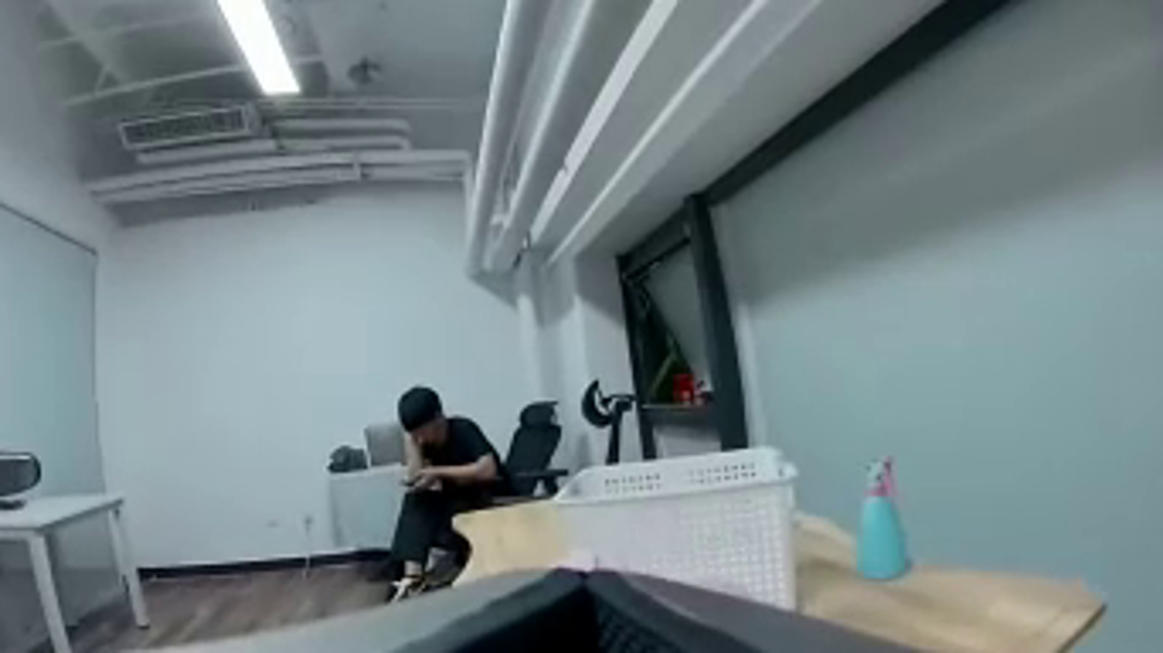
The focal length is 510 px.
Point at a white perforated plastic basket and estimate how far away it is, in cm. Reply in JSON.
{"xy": [715, 515], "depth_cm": 69.5}
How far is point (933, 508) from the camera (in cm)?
115.4
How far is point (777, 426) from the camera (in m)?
1.810
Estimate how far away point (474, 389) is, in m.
3.793
